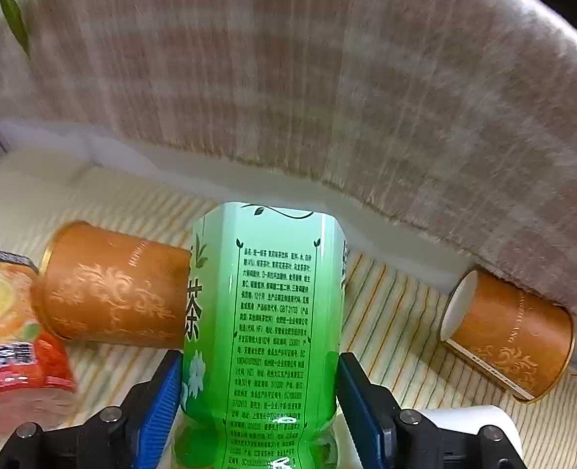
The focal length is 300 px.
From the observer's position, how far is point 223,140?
0.529 feet

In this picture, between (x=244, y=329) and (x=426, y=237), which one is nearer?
(x=244, y=329)

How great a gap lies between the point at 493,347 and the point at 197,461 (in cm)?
16.6

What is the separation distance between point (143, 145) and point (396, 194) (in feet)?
0.55

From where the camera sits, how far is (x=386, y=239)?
0.18m

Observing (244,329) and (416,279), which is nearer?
(244,329)

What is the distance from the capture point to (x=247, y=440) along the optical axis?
0.241 feet

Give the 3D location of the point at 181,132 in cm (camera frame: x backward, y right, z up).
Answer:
(-16.5, -6.1, 6.2)

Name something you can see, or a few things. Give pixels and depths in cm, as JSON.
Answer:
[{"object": "plaid-covered ledge", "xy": [304, 82], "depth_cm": 11.8}, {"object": "orange patterned paper cup", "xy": [111, 298], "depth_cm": 12.4}, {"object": "red-orange drink cup", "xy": [3, 337], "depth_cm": 9.2}, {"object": "green tea cup", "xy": [262, 353], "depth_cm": 8.2}, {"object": "white cup", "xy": [478, 417], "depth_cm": 10.8}]

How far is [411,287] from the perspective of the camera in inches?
7.94

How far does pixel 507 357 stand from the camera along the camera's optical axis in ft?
0.44

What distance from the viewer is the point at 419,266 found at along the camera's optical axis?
0.617ft

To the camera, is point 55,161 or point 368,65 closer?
point 368,65

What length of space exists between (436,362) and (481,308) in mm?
55

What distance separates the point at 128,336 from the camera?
132 millimetres

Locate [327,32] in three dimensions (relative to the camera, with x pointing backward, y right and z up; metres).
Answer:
(-0.096, 0.016, 0.077)

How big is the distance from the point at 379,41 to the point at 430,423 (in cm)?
12.4

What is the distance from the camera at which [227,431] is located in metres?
0.07
